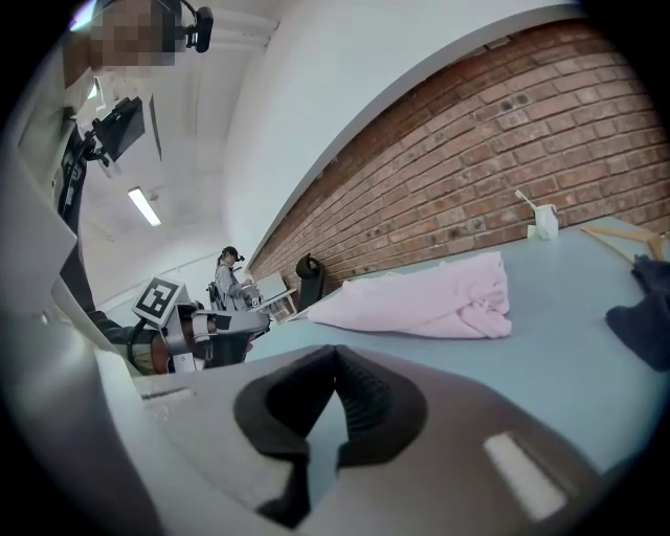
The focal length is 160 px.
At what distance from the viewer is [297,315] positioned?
0.660 metres

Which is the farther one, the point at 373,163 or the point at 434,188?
the point at 373,163

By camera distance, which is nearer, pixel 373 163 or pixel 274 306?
pixel 373 163

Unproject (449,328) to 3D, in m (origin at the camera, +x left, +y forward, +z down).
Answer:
(-0.173, 0.204, 0.093)

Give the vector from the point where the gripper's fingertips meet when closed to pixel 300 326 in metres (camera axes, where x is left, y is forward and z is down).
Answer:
(0.119, 0.413, 0.148)

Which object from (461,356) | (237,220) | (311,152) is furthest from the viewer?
(237,220)

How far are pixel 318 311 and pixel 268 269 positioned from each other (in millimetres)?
2095

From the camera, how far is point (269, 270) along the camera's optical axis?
2313 mm

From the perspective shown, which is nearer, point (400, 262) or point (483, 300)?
point (483, 300)

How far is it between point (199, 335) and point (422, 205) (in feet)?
2.510

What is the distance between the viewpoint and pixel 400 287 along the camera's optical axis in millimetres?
431

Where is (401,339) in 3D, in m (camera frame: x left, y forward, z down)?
(-0.110, 0.246, 0.123)

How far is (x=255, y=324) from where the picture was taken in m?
0.199

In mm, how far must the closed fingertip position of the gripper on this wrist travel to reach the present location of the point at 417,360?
158

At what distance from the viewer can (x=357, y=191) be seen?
0.778 meters

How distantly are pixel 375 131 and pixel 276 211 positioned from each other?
0.932 metres

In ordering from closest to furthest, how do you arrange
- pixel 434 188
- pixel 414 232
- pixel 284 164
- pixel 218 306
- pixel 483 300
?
pixel 483 300, pixel 434 188, pixel 414 232, pixel 284 164, pixel 218 306

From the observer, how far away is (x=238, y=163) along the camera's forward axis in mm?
1571

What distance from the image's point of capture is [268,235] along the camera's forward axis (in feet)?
5.438

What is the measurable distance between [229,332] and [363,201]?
788 millimetres

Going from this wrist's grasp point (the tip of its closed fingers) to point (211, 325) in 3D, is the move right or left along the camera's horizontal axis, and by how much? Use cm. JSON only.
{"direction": "left", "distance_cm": 15.9}

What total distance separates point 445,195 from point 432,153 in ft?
0.557

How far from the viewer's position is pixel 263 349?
1.445ft

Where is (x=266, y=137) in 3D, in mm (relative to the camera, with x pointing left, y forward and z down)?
(556, 968, -1023)

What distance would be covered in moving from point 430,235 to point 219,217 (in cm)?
434.0

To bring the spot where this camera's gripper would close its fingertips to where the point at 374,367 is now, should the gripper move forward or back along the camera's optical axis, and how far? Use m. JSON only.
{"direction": "back", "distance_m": 0.033}

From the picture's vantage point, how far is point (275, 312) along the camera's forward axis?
1706mm
